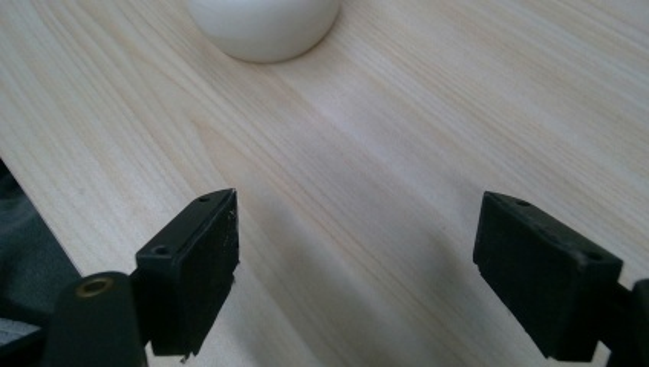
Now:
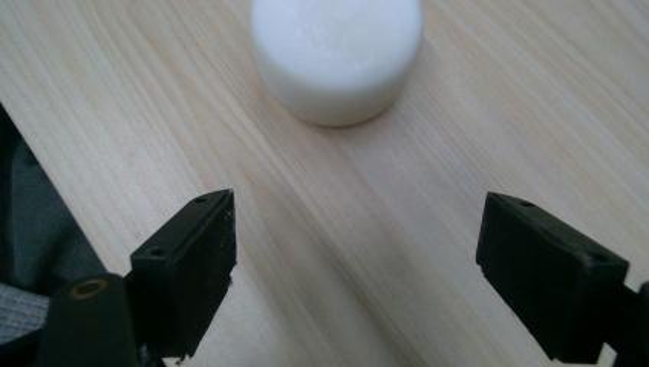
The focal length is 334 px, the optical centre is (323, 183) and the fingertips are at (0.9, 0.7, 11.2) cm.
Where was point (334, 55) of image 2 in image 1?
out of view
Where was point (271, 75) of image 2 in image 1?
[198, 9]
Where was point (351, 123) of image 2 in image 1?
[291, 55]
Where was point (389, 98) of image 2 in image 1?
[323, 25]
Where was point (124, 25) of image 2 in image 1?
[72, 9]
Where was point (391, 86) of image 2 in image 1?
out of view
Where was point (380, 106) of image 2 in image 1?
[315, 34]
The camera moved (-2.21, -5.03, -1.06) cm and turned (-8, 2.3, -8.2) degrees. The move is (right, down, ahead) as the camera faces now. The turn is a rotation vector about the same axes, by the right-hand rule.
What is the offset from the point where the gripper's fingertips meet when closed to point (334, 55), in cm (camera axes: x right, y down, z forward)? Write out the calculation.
Same point in image 1: out of view, so can't triangulate
Depth by eye: about 11.3 cm
Right of the camera = (x - centre x) * depth / focal length = (334 - 323) * 11.3 / 334 = 0.4 cm
Down from the camera = (y - centre y) * depth / focal length = (55 - 183) * 11.3 / 334 = -4.3 cm
Offset = (right, down, depth) - fingertips = (0.4, -4.3, 11.3) - (0.9, 0.7, 11.2) = (-0.5, -5.0, 0.1) cm
Between the fingers? no
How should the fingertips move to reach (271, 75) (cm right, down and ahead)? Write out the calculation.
Same point in image 1: (198, 9)
Lens distortion: small
Without the rotation = (198, 9) rotated by (8, -2.3, 8.2) degrees = (203, -78)
Disparity in y = -78 - 75 = -153 px
Pixels from centre = -78 - 183 = -261 px
Depth = (focal length * move down - pixels from centre * move ahead) / disparity = (334 * (-5.03) - (-261) * (-1.06)) / (-153) = (-1680.02 - 276.66) / (-153) = -1956.68 / (-153) = 12.8 cm
Right of the camera = (x - centre x) * depth / focal length = (271 - 323) * 12.8 / 334 = -2.0 cm
Down from the camera = (y - centre y) * depth / focal length = (75 - 183) * 12.8 / 334 = -4.1 cm
Offset = (right, down, depth) - fingertips = (-2.0, -4.1, 12.8) - (0.9, 0.7, 11.2) = (-2.9, -4.8, 1.6) cm
Between the fingers? no
